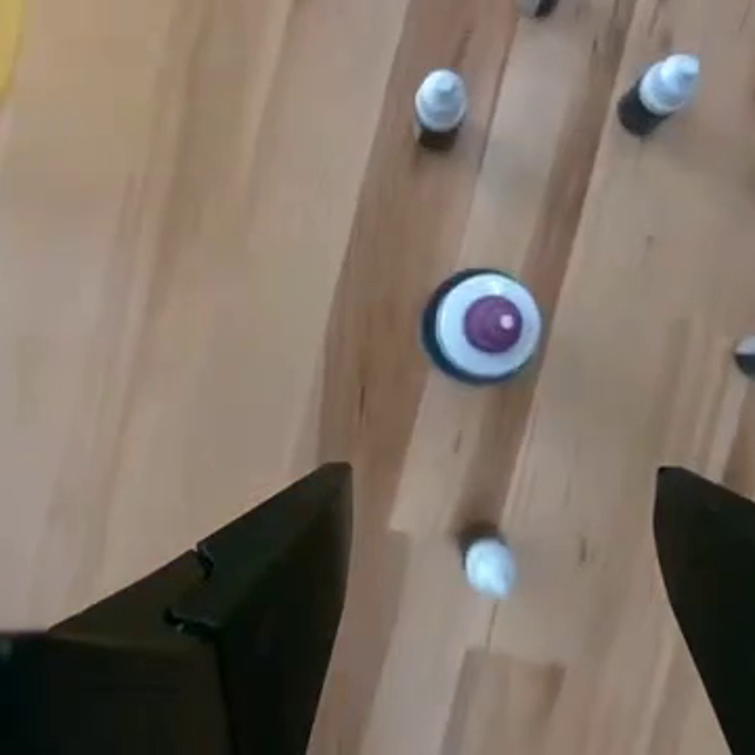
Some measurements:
(1) Say how the jaws should travel, in their own frame, to arrive at the purple-capped bottle located at (481, 328).
Solution: 0.4 cm to the left, then 1.0 cm up, then 7.0 cm forward.
(2) Can you confirm the jaws are lined up with the small whitish bottle located at (491, 563) to within 4 cm? Return a boolean.
Solution: False
(3) Along the gripper's pointing direction, would the small whitish bottle located at (491, 563) lie beyond a 30 cm advance? Return a boolean.
Solution: False
